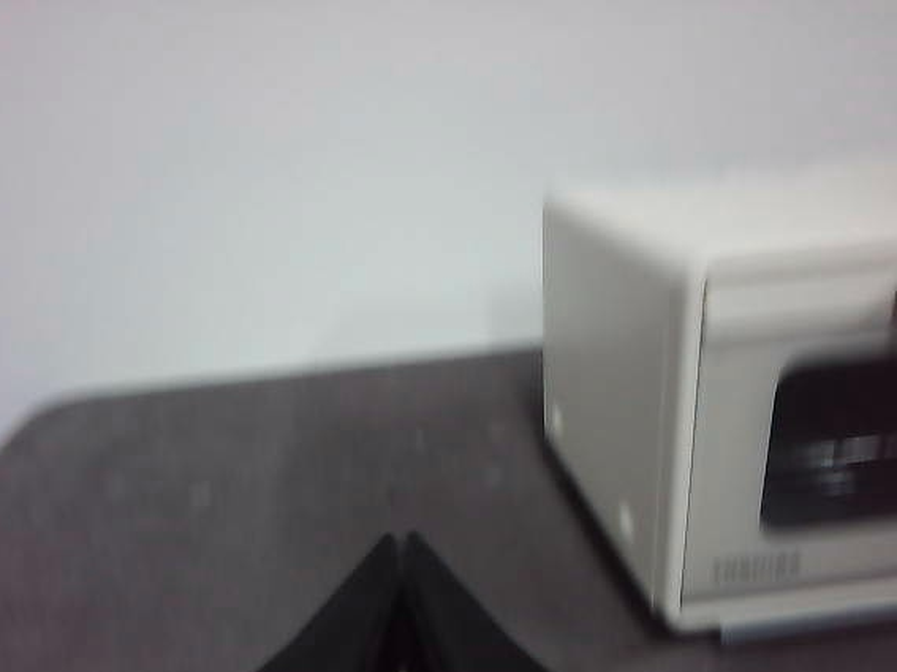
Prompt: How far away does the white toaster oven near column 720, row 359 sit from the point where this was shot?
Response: 281 mm

